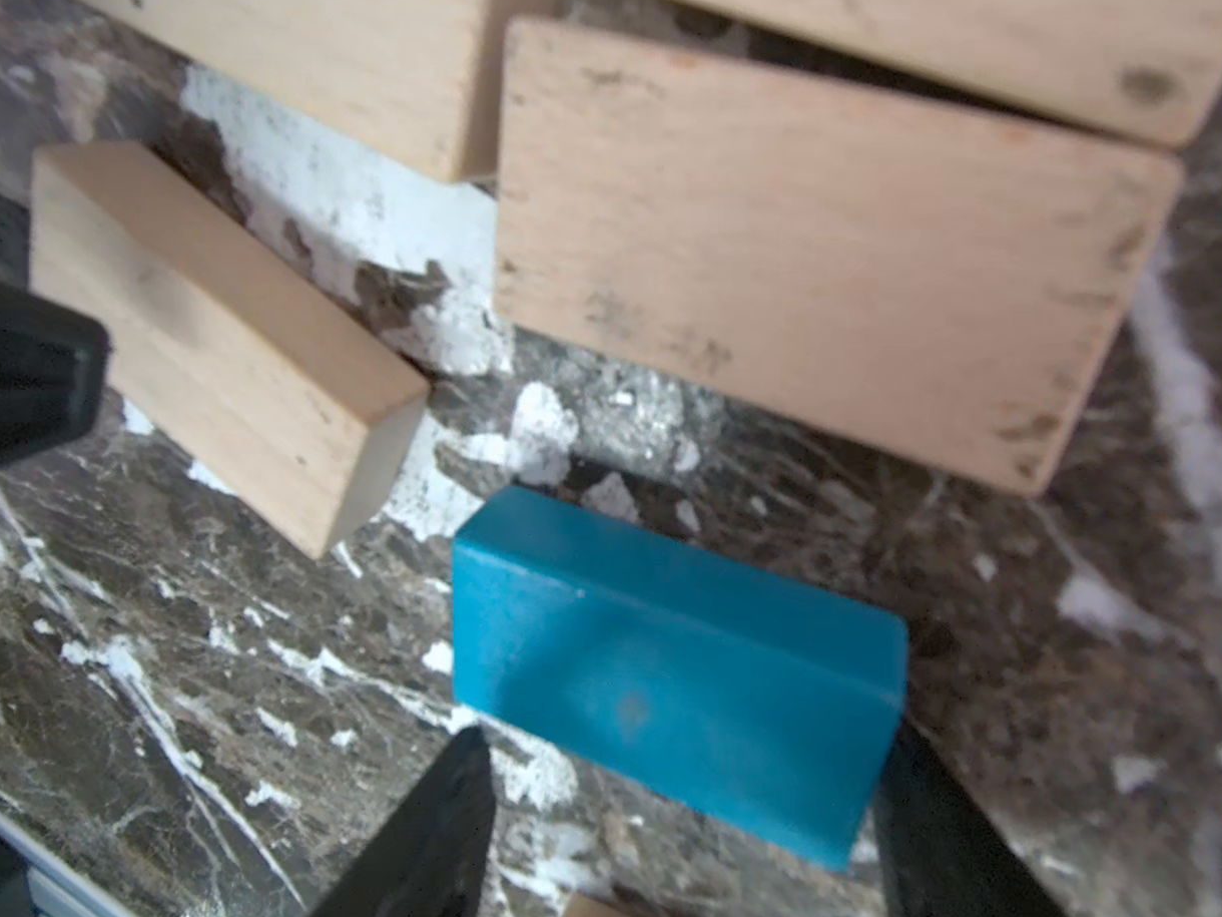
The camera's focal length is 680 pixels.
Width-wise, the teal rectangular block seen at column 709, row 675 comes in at 3.2 cm.
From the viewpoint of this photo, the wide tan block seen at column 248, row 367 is 9.4 cm away.
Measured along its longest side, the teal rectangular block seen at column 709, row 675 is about 6.0 cm.
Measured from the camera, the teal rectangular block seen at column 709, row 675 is 8.5 cm away.
